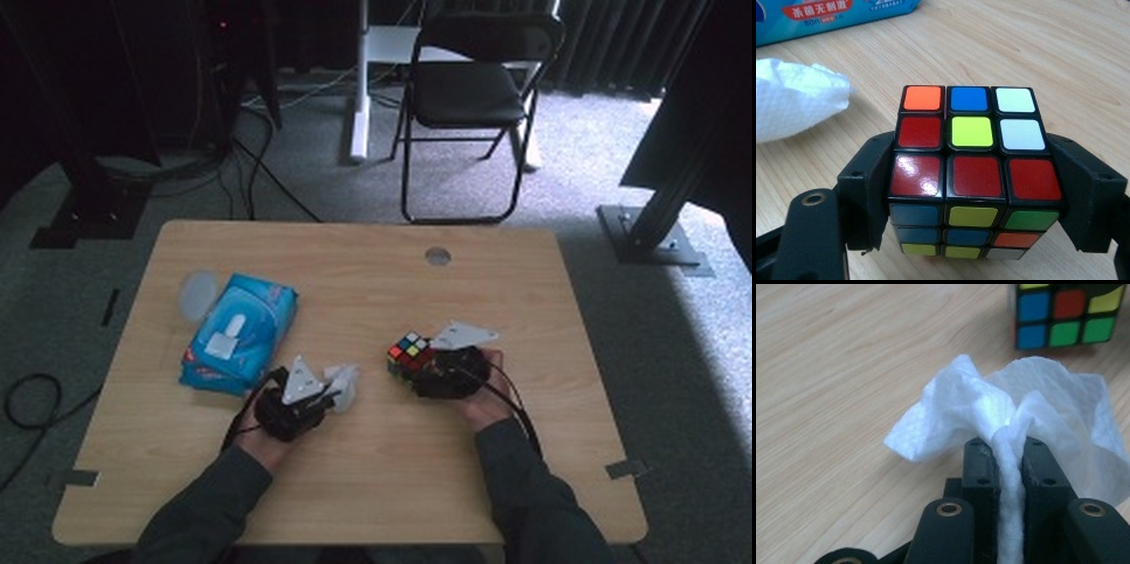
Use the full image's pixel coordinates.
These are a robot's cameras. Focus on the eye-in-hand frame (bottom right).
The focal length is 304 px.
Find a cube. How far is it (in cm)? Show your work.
Position in the image: (1067, 312)
Opposite edges: (1014, 317), (1115, 317)
Size in pixels = 1115 - 1014 = 101 px
Physical size ≈ 5.3 cm
Distance from the camera = focal length * physical size / size in pixels = 304 * 5.3 / 101 = 16.0 cm
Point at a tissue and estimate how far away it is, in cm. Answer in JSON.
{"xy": [1014, 424], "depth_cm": 9.1}
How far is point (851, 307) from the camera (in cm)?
24.3
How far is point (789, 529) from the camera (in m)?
0.136
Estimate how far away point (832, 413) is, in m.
0.176
